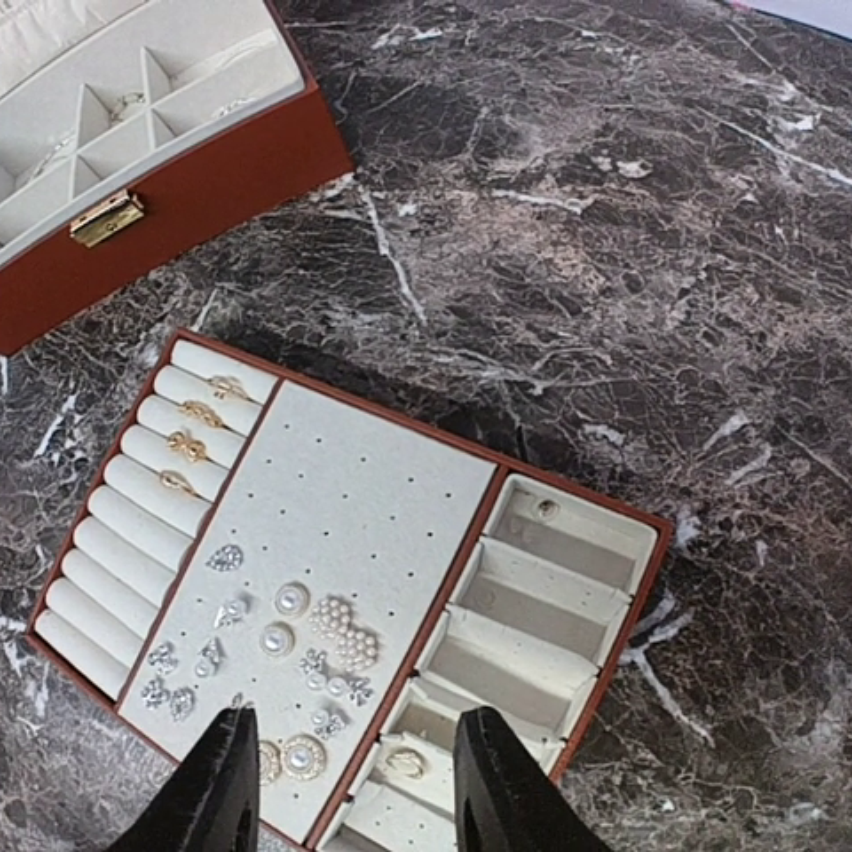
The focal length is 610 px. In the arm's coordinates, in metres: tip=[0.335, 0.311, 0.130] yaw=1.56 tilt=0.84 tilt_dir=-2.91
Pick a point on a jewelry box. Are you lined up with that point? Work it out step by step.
Jewelry box: pixel (290, 549)
Where the gripper would land if lowered vertically: (437, 693)
Error right in the image ≈ -0.051 m
Error up in the image ≈ 0.049 m
Image right, in the arm's axes = (cos(yaw), sin(yaw)) = (cos(1.56), sin(1.56)) = (0.011, 1.000)
Image up, in the arm's axes = (-sin(yaw), cos(yaw)) = (-1.000, 0.011)
Move = error right · image right + error up · image up = -0.051 · (0.011, 1.000) + 0.049 · (-1.000, 0.011) = (-0.050, -0.050) m
Goal = tip + move = (0.335, 0.311) + (-0.050, -0.050) = (0.285, 0.261) m
Distance to move = √((-0.050)² + (-0.050)²) = 0.071 m
Lined up (within 0.02 m)? 0.071 ≥ 0.02, so no
